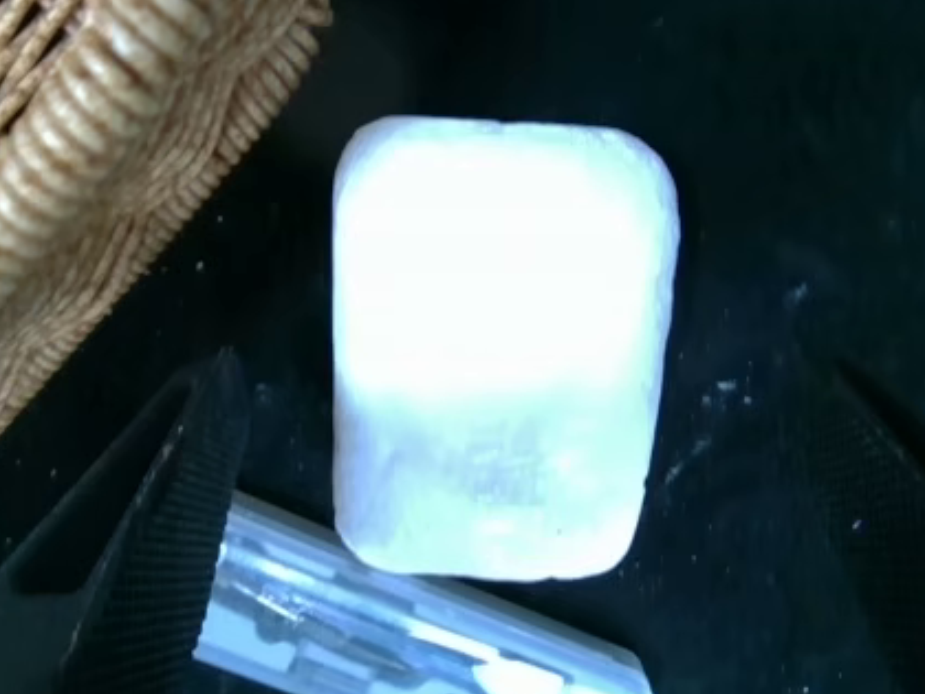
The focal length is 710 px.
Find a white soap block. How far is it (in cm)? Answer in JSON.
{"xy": [505, 225], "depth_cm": 11.7}
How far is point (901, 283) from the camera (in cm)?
14.2
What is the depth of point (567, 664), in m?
0.159
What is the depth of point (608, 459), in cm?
13.1
